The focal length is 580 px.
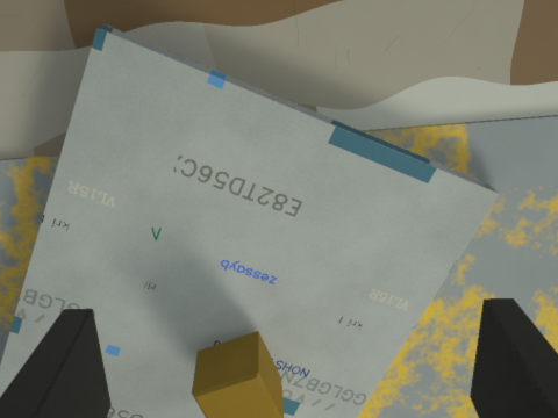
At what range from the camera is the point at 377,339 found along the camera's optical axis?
0.838ft

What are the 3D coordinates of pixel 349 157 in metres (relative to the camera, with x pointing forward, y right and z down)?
(0.218, 0.027, -0.020)

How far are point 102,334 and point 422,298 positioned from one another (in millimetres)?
139

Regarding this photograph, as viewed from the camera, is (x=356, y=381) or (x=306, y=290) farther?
(x=356, y=381)

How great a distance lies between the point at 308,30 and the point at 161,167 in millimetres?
74

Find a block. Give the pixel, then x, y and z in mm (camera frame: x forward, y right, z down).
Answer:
(237, 380), at (227, -16, 68)

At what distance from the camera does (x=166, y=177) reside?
0.718 feet

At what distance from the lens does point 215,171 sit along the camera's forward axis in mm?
219

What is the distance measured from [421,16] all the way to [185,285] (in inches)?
5.48

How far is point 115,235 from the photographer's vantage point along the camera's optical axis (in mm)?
229

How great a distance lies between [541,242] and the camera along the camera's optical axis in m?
0.248

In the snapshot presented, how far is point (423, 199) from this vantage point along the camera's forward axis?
0.743 ft

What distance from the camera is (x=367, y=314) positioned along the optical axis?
9.82 inches

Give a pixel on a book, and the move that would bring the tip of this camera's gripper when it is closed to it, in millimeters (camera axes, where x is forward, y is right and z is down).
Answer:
(234, 236), offset (117, -20, -18)

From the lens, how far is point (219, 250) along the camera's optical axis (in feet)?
0.766

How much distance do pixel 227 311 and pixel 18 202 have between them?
9.6 cm

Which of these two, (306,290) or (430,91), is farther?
(306,290)

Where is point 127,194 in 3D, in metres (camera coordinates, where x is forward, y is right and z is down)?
(0.221, -0.058, -0.006)
